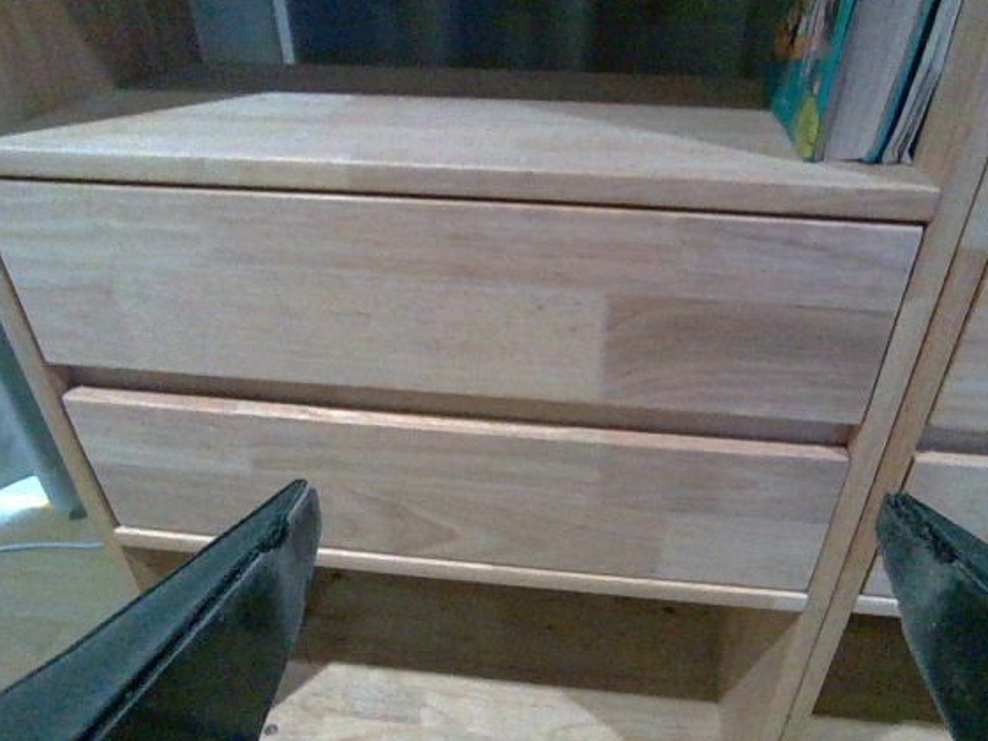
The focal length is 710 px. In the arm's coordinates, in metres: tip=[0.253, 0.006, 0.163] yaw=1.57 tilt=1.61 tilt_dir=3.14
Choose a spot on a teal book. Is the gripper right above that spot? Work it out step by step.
Teal book: at (861, 37)
Spot straight below the gripper: (578, 717)
Offset right in the image ≈ 0.163 m
Offset up in the image ≈ 0.318 m
Image right, in the arm's axes = (cos(yaw), sin(yaw)) = (cos(1.57), sin(1.57)) = (0.001, 1.000)
Image up, in the arm's axes = (-sin(yaw), cos(yaw)) = (-1.000, 0.001)
Move = offset right × image right + offset up × image up = 0.163 × (0.001, 1.000) + 0.318 × (-1.000, 0.001) = (-0.318, 0.163) m
Target = tip + move = (0.253, 0.006) + (-0.318, 0.163) = (-0.065, 0.169) m
Distance to move = √((-0.318)² + 0.163²) = 0.357 m
Lined up (within 0.02 m)? 0.357 ≥ 0.02, so no
